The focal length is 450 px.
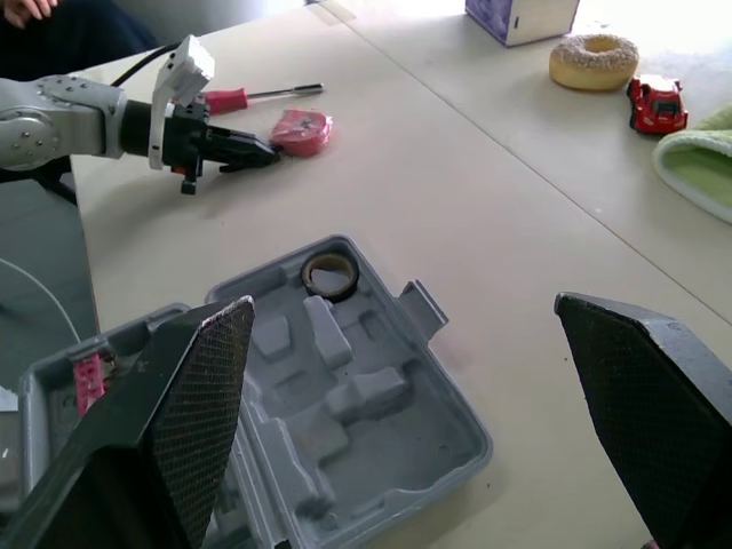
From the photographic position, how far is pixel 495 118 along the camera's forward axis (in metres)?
0.47

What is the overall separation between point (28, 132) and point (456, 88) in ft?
1.36

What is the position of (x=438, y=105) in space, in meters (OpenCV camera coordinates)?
(0.078, -0.184, 0.490)

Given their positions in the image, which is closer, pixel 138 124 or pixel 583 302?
pixel 583 302

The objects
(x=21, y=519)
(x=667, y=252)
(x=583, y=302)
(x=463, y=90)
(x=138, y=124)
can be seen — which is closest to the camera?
(x=21, y=519)

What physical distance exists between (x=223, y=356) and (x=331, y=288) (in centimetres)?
25.3

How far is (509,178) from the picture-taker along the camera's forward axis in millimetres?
407

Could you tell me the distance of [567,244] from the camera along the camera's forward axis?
35.3 centimetres

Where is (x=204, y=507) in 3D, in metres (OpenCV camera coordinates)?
(-0.026, 0.037, 0.071)

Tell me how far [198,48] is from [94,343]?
9.87 inches

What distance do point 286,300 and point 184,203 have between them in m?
0.17

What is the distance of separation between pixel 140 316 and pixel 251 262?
0.10 m

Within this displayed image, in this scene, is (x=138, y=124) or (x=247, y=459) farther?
(x=138, y=124)

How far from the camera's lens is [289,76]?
1.828 feet

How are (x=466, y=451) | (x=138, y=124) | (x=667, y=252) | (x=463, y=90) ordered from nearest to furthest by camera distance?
(x=466, y=451) < (x=667, y=252) < (x=138, y=124) < (x=463, y=90)

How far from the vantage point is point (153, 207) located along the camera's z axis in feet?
1.41

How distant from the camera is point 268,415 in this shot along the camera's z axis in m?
0.28

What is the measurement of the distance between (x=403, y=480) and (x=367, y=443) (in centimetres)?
3.0

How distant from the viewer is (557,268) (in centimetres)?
33.9

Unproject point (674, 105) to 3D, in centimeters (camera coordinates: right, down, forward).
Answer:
(28.9, -15.8, 41.6)

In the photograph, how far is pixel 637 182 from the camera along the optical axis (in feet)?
1.28

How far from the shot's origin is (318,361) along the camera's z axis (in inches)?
11.95

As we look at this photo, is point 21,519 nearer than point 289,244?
Yes
